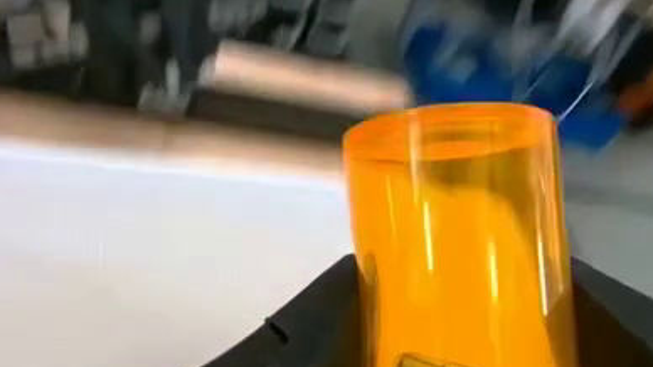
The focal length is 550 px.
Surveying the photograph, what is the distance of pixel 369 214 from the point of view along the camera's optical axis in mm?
90

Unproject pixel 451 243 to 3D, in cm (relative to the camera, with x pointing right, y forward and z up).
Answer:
(2.0, 8.2, -0.9)

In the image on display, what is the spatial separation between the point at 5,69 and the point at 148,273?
0.187 m

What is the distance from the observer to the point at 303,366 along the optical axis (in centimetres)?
6.4

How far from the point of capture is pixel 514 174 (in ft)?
0.276

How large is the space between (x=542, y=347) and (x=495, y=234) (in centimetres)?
1.8

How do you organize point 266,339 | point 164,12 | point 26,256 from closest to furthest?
point 266,339 < point 26,256 < point 164,12

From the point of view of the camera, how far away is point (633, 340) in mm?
64

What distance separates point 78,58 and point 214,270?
19.0 centimetres

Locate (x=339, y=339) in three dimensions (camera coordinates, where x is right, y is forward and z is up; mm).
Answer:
(2, 73, -21)

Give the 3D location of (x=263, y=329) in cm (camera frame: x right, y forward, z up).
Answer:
(-0.8, 7.6, -2.0)

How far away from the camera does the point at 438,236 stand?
0.083 m

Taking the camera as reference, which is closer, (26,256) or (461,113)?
(461,113)

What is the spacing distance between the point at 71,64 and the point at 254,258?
0.199 m

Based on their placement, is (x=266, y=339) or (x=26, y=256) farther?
(x=26, y=256)

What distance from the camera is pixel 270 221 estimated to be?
30.7 cm

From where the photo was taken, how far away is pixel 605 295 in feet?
0.250

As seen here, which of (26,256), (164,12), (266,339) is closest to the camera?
(266,339)

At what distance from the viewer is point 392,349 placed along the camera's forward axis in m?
0.082

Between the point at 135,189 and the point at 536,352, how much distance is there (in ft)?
0.811

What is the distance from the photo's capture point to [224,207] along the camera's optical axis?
300 millimetres

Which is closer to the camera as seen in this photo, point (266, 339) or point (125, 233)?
point (266, 339)
